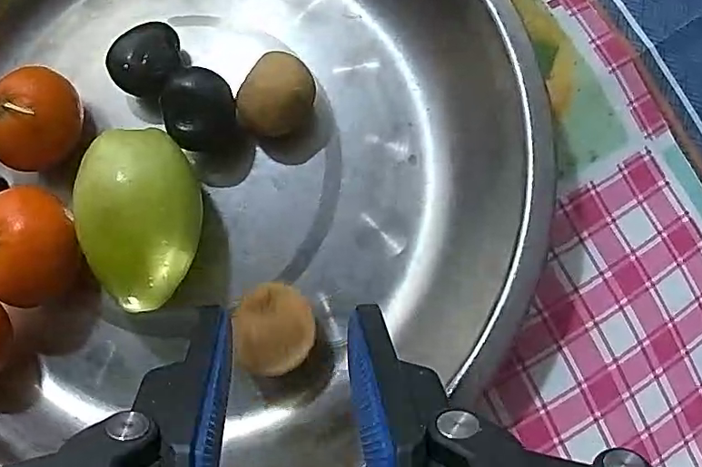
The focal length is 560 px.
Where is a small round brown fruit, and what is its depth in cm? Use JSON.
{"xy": [273, 102], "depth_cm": 16.3}
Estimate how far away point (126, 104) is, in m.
0.192
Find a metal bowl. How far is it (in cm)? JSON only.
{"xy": [414, 199], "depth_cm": 16.8}
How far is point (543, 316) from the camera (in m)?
0.153
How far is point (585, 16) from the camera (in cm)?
17.7
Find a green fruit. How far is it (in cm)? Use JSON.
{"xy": [137, 191], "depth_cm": 14.6}
